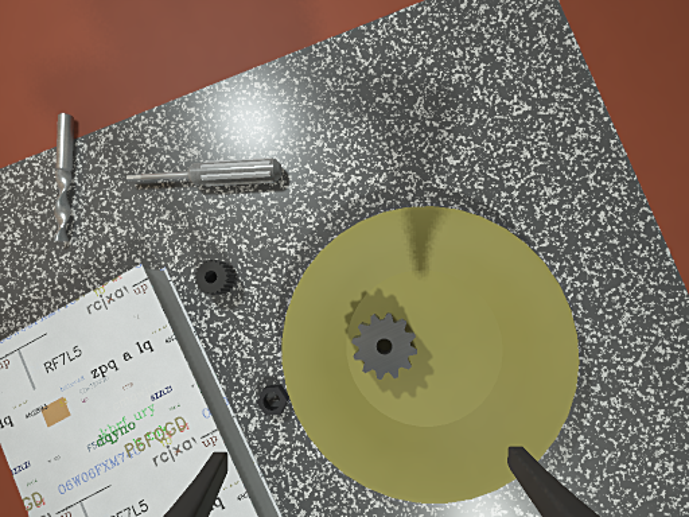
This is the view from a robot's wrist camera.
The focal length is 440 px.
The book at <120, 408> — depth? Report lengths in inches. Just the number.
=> 9.9
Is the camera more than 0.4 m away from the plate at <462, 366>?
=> no
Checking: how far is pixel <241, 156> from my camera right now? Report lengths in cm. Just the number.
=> 28.7
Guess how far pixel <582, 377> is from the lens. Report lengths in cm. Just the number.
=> 25.4
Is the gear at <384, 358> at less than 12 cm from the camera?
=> no
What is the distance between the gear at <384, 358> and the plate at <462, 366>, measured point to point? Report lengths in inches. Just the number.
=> 2.0
